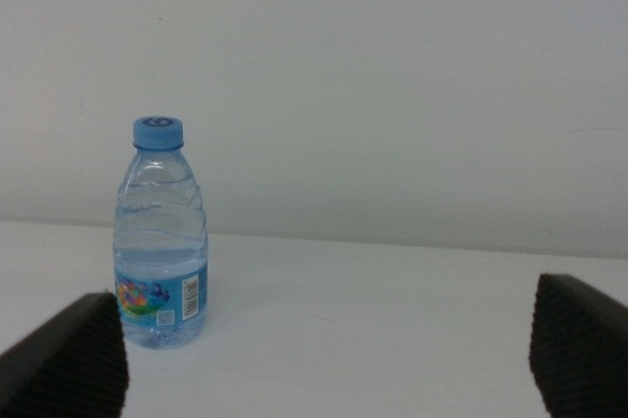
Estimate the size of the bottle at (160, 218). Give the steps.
Real size ~ 16.7 cm
Opposite edges: (160, 116), (160, 348)
Size in pixels = 348 - 116 = 232 px
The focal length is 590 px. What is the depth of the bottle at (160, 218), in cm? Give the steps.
Depth = focal length * real size / size in pixels = 590 * 16.7 / 232 = 42.5 cm
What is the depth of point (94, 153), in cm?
65.3
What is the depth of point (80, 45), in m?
0.610
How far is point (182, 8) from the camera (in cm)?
59.6
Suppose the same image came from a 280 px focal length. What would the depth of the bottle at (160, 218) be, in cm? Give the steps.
Depth = focal length * real size / size in pixels = 280 * 16.7 / 232 = 20.2 cm
